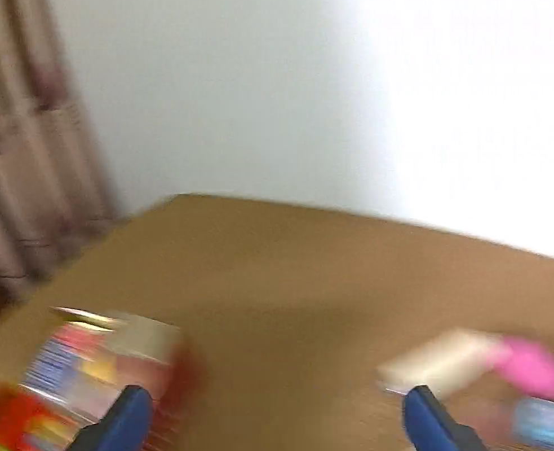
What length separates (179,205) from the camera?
0.657 m

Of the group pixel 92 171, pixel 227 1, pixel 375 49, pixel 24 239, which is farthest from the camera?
pixel 92 171

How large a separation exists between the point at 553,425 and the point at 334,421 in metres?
0.160

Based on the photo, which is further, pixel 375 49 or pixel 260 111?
pixel 260 111

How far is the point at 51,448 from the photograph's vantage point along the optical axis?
18.4 centimetres

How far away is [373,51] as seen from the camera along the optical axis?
1.206 feet

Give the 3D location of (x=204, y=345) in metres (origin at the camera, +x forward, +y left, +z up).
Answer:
(0.303, 0.068, -0.110)

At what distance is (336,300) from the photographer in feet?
1.093

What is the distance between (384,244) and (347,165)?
12.7cm

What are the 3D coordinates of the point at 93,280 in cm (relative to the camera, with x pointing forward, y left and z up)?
(47.2, 28.2, -7.5)

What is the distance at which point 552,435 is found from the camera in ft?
0.461

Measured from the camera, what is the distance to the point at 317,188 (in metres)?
0.513

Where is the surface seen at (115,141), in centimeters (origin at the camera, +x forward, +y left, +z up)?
(77.9, 39.5, 22.1)

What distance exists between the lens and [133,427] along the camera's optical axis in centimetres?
8.2

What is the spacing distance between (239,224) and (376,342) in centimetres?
31.0

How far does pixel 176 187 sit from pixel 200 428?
57.1cm

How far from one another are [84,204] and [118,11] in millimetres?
524

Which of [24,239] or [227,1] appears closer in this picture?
[227,1]

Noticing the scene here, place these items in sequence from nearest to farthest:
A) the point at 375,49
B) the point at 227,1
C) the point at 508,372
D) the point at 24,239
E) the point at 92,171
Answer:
the point at 508,372 < the point at 375,49 < the point at 227,1 < the point at 24,239 < the point at 92,171

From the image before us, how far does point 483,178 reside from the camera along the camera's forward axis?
0.357 metres

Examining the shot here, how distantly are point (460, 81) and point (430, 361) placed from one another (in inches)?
11.76

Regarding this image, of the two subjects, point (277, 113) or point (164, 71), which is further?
point (164, 71)

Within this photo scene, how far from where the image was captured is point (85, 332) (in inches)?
11.25
